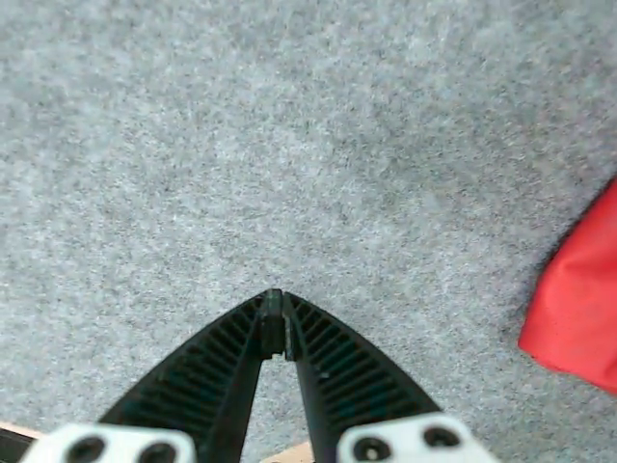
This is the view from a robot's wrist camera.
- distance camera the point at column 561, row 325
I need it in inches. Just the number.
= 7.1
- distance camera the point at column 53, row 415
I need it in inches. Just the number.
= 8.9
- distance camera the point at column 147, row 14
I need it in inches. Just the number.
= 5.6
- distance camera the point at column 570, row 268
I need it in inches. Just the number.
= 6.9
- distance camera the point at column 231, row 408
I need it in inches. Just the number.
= 3.6
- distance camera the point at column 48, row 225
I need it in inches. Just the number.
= 6.9
